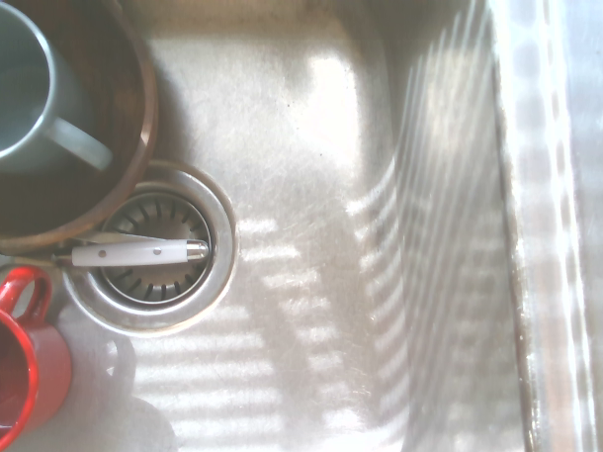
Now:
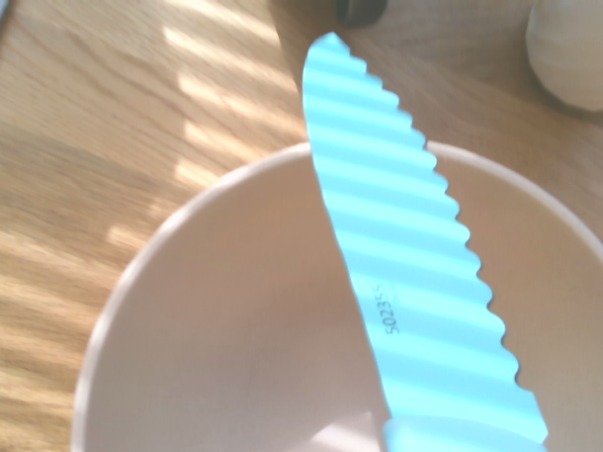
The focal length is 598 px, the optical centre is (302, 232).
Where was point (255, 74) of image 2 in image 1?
out of view
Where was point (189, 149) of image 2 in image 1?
out of view
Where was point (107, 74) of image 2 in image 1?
out of view
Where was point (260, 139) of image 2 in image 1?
out of view
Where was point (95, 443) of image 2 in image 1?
out of view
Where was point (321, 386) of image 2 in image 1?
out of view
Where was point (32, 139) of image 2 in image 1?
out of view
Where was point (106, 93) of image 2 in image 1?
out of view
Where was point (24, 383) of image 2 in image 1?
out of view
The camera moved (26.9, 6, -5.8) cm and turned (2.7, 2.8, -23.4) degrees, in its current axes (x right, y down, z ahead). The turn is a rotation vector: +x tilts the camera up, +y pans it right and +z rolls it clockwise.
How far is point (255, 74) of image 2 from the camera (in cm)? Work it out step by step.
Match in image 1: out of view, so can't triangulate
Estimated depth ≈ 28.2 cm
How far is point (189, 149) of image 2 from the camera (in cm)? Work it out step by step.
Match in image 1: out of view, so can't triangulate
Estimated depth ≈ 27.7 cm
